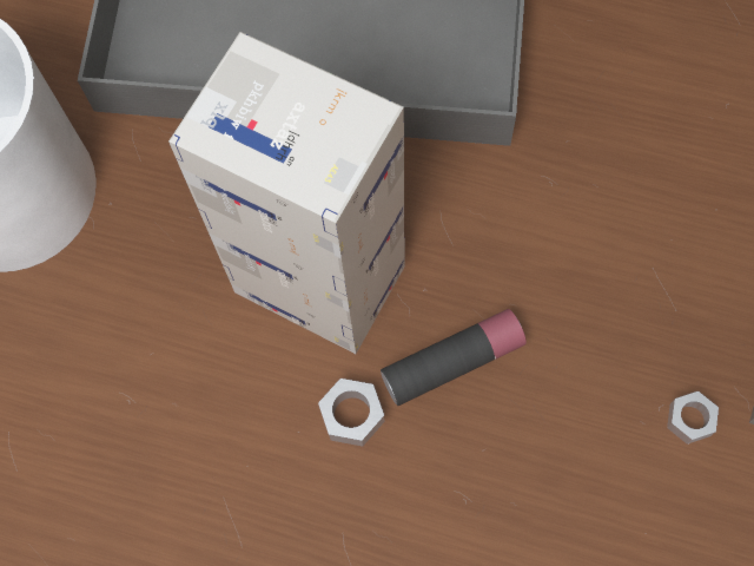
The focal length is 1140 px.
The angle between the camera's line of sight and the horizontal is 71 deg.
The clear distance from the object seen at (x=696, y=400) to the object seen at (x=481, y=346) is 0.070 meters.
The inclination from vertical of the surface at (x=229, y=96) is 90 deg.
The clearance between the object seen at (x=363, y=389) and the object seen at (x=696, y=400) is 0.127 meters.
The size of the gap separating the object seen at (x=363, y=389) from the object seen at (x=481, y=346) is 0.006 meters.
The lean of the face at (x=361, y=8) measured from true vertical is 90 deg.
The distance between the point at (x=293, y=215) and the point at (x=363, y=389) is 0.137 meters.
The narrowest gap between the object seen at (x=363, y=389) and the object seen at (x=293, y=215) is 0.016 meters.
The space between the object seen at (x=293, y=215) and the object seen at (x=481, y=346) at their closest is 0.015 meters.
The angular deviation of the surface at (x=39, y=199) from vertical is 0 deg.
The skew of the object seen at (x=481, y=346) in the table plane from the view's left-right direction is 26 deg.
